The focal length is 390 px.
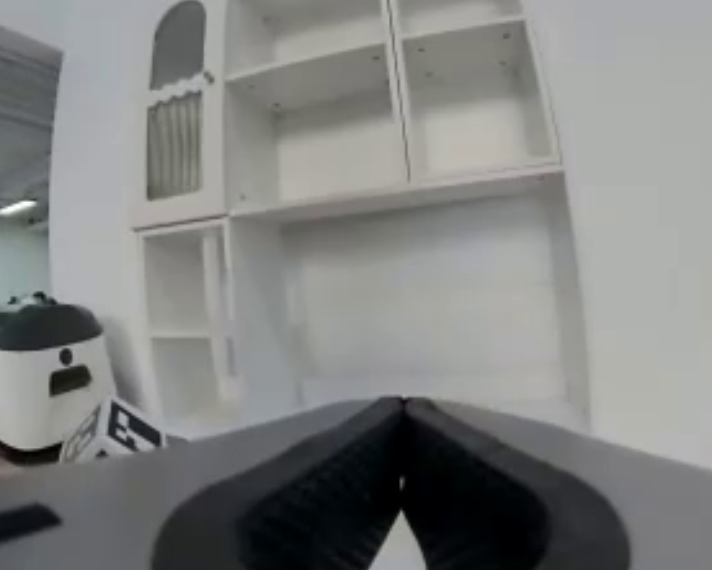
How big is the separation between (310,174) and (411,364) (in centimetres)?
57.2

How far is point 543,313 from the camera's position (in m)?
0.88

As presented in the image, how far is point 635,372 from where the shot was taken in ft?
2.60

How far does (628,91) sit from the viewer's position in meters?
0.72

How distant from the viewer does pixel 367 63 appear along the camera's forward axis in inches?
30.96

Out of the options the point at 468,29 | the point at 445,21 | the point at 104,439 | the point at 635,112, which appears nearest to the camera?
the point at 104,439

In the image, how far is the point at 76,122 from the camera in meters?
1.54

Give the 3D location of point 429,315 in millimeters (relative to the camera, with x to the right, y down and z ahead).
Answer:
(185, 81, 981)

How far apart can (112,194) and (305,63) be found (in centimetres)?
108.3

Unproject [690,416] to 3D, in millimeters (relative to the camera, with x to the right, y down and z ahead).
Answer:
(798, 360, 750)

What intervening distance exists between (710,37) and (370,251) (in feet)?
3.56

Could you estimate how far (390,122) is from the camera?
3.068ft

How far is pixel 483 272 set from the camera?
0.93 meters

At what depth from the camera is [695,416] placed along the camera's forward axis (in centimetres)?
74.5

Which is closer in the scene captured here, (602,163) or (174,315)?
(602,163)

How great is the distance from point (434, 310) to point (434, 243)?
17.1 centimetres

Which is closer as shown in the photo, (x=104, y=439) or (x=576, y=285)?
(x=104, y=439)

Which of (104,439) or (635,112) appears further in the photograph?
(635,112)

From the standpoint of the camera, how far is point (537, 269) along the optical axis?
878 mm

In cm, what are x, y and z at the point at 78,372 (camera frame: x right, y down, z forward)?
(-90.7, 31.0, 117.7)

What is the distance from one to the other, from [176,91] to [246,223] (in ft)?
1.23

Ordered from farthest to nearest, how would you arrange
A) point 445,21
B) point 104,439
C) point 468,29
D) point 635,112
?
point 445,21 → point 635,112 → point 468,29 → point 104,439

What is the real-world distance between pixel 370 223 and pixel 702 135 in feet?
2.90
